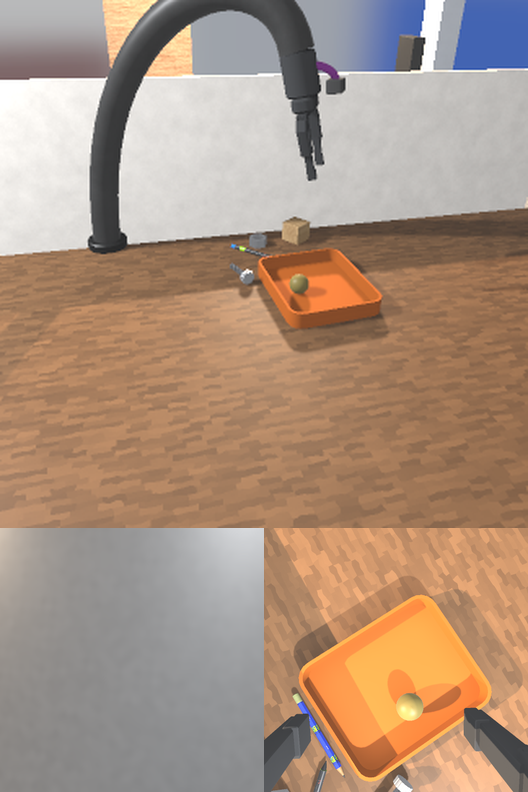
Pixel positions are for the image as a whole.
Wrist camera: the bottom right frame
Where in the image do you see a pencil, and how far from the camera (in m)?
(318, 734), 0.366 m

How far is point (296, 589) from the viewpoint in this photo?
1.284 feet

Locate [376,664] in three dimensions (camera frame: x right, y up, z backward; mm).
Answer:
(-30, -7, -386)

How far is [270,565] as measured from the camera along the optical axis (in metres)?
0.392

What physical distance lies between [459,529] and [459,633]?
17.6 centimetres

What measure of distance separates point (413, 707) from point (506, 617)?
0.217m

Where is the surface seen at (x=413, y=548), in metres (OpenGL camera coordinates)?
(0.029, 0.183, -0.409)

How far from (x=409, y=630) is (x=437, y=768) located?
8.52 inches

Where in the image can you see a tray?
[388, 672]

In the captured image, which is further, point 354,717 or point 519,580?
point 519,580

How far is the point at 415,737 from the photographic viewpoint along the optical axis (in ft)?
1.247

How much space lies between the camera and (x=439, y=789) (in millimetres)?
378

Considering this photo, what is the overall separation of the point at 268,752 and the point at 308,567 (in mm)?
362

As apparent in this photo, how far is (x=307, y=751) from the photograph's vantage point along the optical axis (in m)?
0.372

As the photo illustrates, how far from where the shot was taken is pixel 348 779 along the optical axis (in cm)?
37.2

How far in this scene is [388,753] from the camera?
37.6 cm

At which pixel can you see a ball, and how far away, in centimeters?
(409, 707), 34.4 centimeters

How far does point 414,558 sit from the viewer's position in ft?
1.336

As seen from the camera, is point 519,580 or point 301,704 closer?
point 301,704
